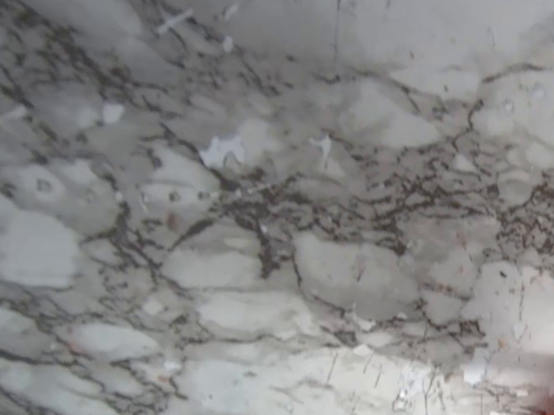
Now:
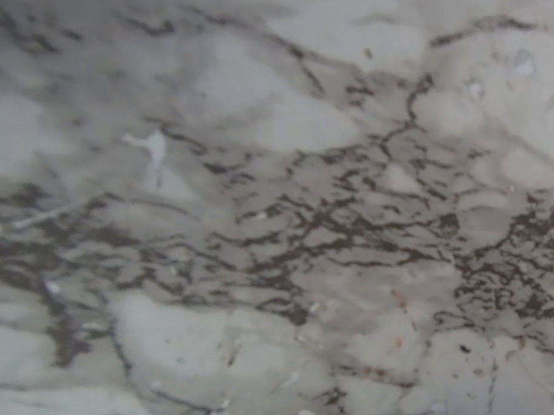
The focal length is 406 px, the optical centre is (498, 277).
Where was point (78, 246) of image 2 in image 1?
[279, 204]
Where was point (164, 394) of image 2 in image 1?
[319, 298]
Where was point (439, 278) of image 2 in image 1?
[486, 226]
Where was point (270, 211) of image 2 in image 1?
[386, 183]
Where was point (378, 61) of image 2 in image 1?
[451, 92]
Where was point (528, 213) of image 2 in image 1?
[543, 184]
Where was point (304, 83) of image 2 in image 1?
[408, 107]
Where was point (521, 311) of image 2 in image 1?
[540, 249]
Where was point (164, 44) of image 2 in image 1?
[334, 88]
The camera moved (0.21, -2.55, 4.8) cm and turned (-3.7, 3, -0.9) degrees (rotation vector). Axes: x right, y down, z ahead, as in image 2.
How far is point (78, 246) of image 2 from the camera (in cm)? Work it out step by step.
In image 1: (279, 204)
Lens distortion: small
With the camera's turn undone = (279, 204) rotated by (3.7, -3, 0.9) degrees = (249, 170)
Disparity in x = 249 − 78 = 171 px
Pixels from centre = 249 − 498 = -249 px
Depth = (focal length × move right − pixels from centre × move ahead) / disparity = (406 × 0.21 − (-249) × 4.8) / 171 = (85.26 − (-1195.2)) / 171 = 1280.46 / 171 = 7.5 cm
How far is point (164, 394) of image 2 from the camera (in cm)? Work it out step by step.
In image 1: (319, 298)
Lens distortion: small, but non-square pixels can throw off triangulation
Depth ≈ 8.3 cm
